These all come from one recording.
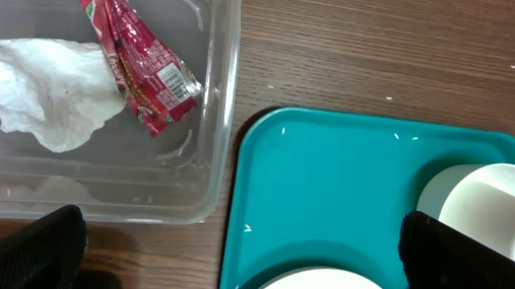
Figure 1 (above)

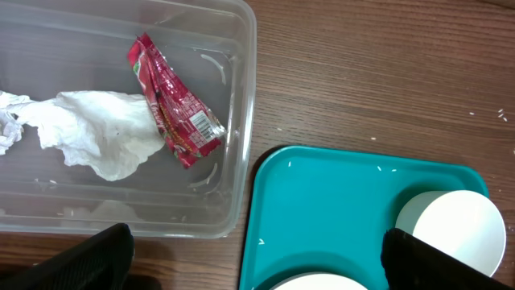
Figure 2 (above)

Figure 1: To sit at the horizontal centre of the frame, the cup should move left.
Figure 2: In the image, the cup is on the right.
